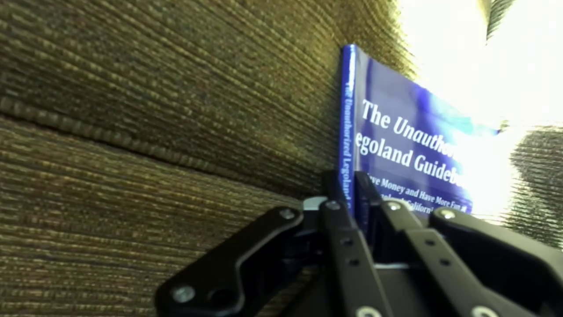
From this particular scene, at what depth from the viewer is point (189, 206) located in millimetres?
136

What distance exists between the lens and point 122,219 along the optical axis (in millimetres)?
125

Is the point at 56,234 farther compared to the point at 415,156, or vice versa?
the point at 415,156

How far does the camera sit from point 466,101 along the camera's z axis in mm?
235

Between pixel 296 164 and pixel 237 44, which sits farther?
pixel 296 164

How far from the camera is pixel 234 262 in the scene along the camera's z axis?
94mm

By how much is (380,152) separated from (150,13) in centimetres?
12.9

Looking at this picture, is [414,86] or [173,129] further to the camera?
[414,86]

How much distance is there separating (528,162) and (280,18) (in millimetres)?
196

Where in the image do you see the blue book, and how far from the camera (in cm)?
[405, 141], 18.9 cm

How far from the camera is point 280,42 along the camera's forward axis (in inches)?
5.68

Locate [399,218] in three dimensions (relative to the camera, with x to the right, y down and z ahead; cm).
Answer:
(4.2, 2.2, 11.9)

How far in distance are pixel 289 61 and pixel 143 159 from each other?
76 millimetres

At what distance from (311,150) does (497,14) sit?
195mm

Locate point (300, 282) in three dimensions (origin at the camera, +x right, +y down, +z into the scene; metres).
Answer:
(0.008, 0.063, 0.164)

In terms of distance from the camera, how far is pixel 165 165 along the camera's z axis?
131 mm

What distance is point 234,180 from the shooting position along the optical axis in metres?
0.15

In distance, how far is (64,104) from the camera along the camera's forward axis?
109mm
